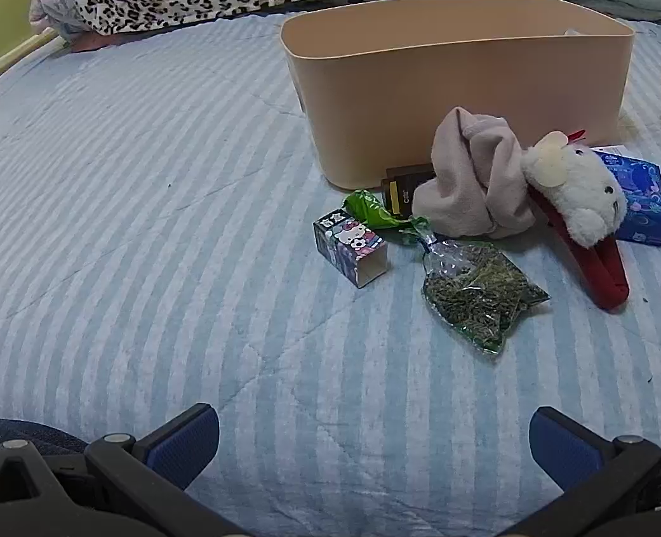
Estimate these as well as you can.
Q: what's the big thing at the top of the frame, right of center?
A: It's a beige plastic bin with rounded corners.
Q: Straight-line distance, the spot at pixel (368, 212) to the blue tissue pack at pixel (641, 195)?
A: 18.9 cm
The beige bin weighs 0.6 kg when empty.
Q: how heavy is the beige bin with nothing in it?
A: It weighs 0.6 kg empty.
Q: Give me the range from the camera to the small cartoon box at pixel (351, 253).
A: 29.3 cm
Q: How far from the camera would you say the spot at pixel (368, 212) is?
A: 31.3 cm
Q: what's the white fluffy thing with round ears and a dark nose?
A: a plush animal toy
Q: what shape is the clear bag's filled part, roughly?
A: It's an irregular, lumpy pouch that flares out from a gathered neck.
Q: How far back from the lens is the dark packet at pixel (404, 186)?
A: 31.2 cm
